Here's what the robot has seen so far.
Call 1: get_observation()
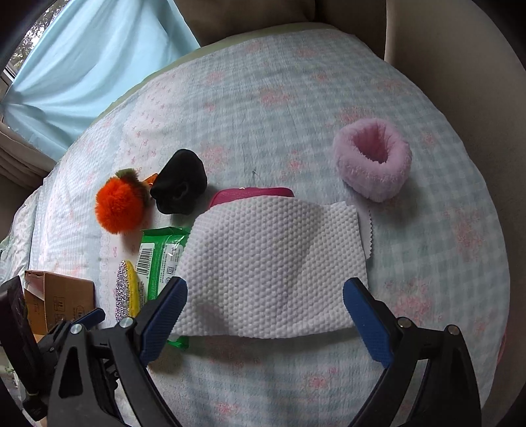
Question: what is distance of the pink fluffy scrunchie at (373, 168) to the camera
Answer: 11.5 cm

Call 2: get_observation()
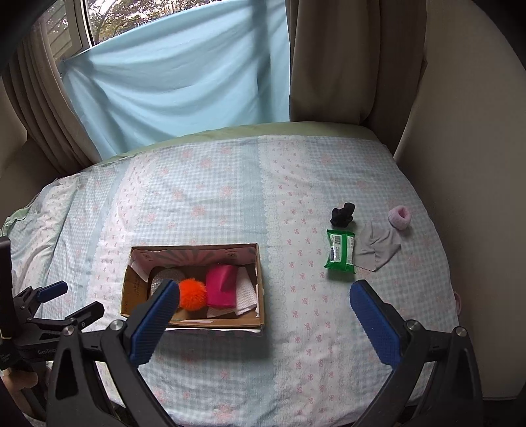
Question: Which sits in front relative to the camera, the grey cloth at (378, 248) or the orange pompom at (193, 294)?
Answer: The orange pompom

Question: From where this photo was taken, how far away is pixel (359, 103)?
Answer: 64.7 cm

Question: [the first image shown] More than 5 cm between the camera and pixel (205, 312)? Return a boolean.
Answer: True

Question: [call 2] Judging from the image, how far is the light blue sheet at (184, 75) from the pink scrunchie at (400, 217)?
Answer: 100.5 cm

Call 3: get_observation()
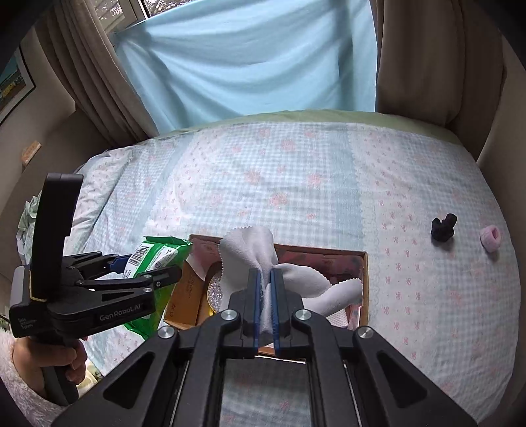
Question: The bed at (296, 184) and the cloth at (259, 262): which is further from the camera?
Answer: The bed

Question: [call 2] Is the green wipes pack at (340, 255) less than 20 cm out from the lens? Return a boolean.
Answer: False

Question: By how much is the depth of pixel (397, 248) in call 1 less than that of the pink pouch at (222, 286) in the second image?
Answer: 26.0 cm

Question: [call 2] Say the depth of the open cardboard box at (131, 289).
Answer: 38.1 cm

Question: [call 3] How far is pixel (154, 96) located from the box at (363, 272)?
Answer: 125.3 cm

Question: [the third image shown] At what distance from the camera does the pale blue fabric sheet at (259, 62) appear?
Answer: 65.6 cm

